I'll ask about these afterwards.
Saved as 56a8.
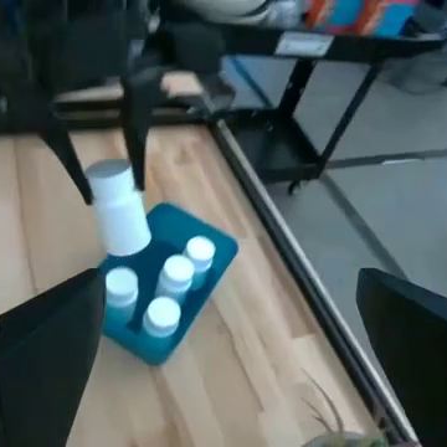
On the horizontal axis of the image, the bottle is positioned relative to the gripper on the left.
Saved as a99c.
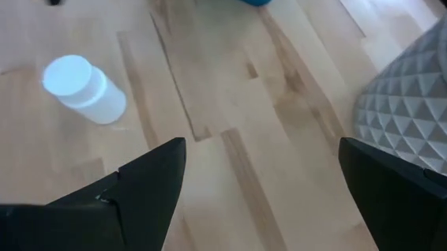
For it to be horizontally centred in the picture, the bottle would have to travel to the right.
